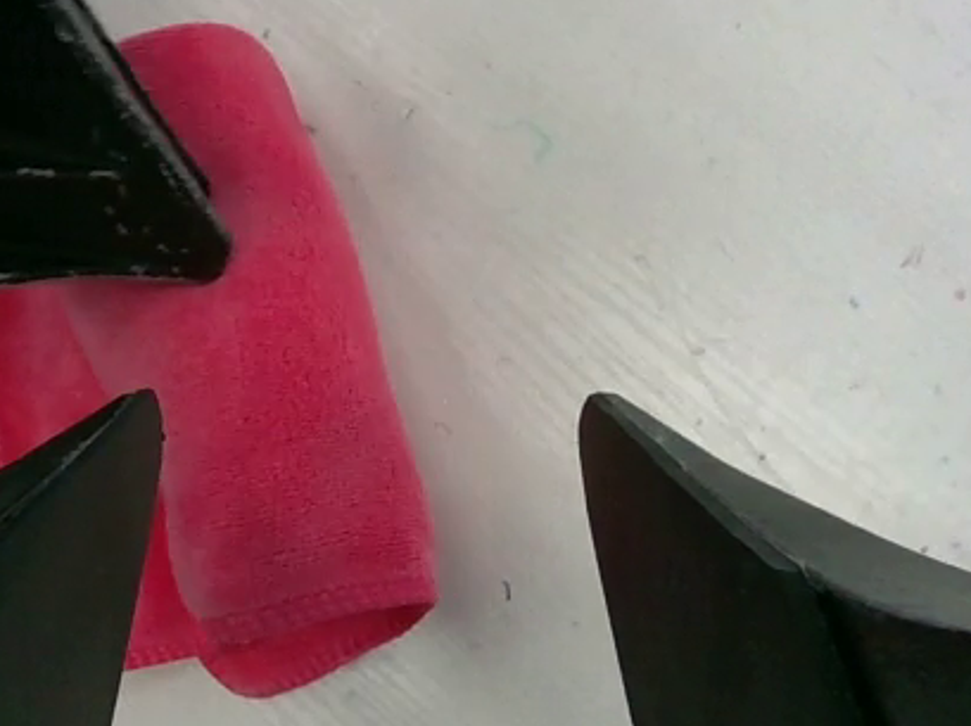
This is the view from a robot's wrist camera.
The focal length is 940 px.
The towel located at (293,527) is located 5.3 cm from the end effector's fingertips.
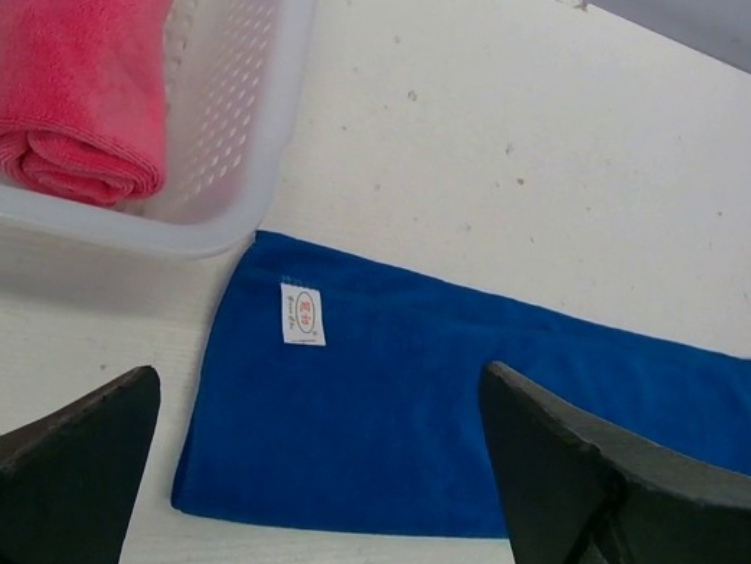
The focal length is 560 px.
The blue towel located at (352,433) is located 19.2 cm from the end effector's fingertips.
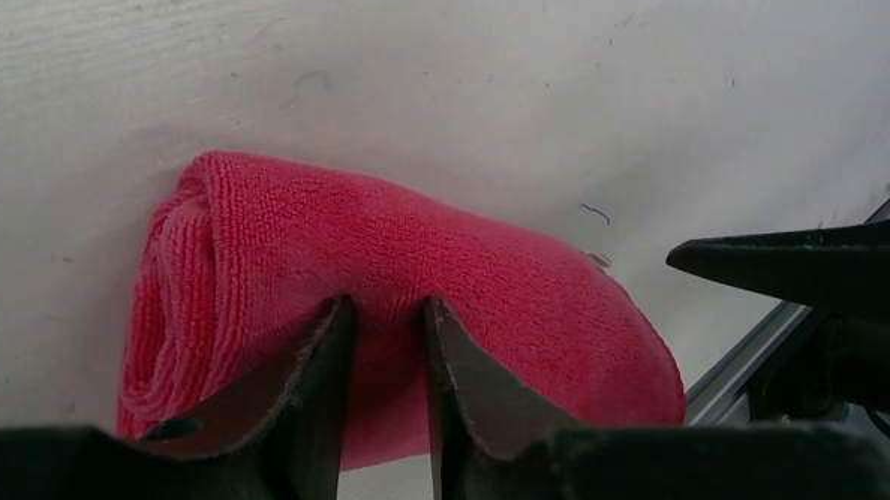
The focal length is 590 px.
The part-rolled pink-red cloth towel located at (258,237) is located 3.8 cm from the end effector's fingertips.
